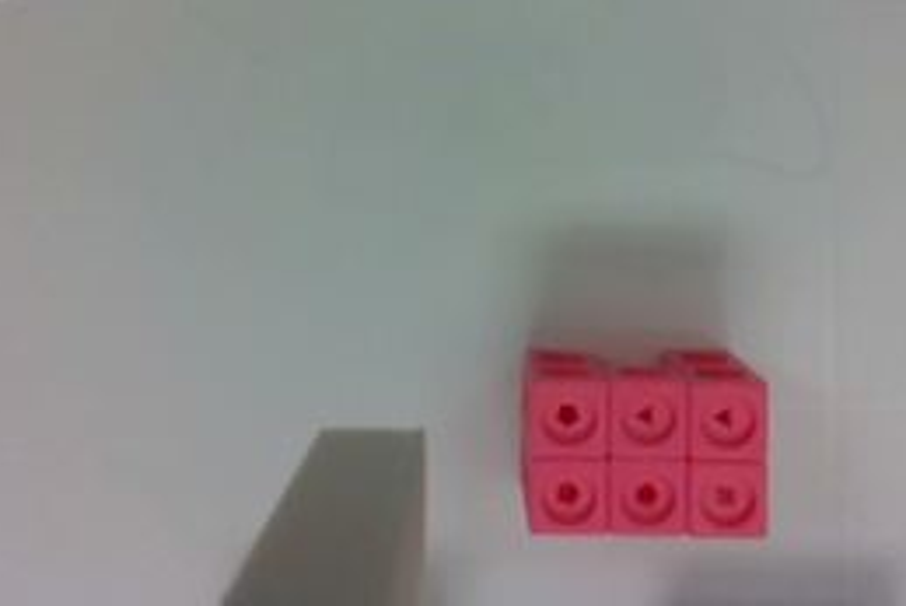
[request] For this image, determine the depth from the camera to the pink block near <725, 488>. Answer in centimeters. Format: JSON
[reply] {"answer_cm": 27.2}
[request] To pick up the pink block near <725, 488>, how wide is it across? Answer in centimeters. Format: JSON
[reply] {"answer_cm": 1.9}
